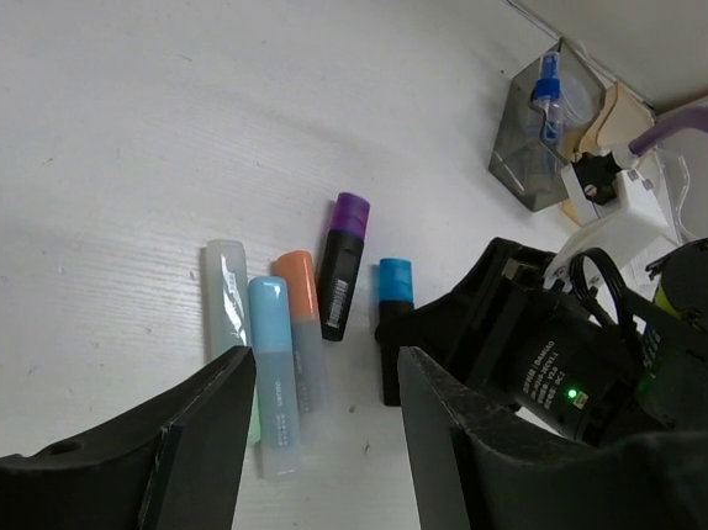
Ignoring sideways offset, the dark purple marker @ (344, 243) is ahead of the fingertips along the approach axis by 15.6 centimetres.
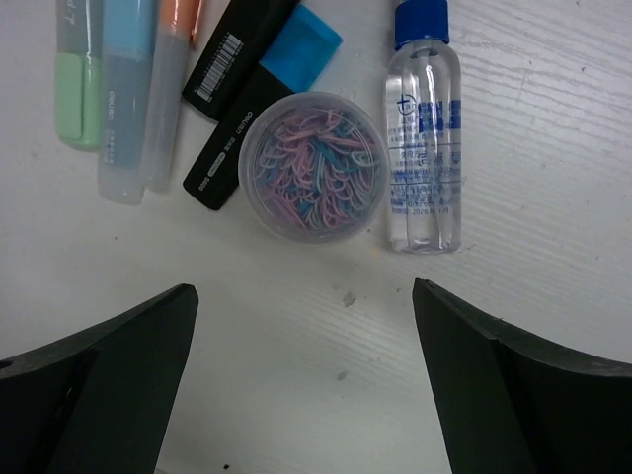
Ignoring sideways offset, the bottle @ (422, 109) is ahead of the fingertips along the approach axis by 6.7 centimetres.
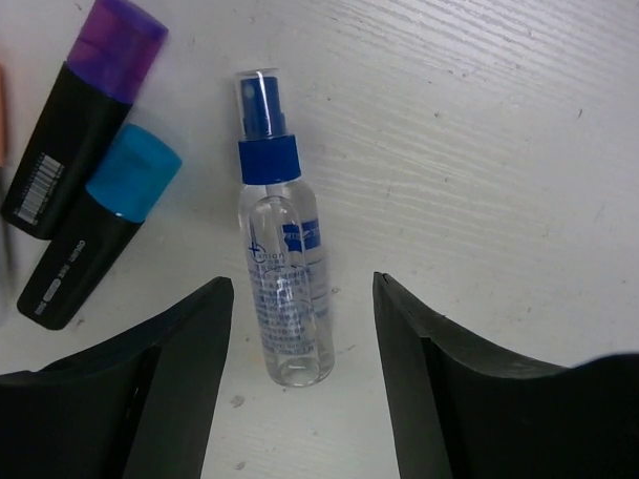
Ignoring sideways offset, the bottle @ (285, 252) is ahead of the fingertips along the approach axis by 1.6 centimetres.
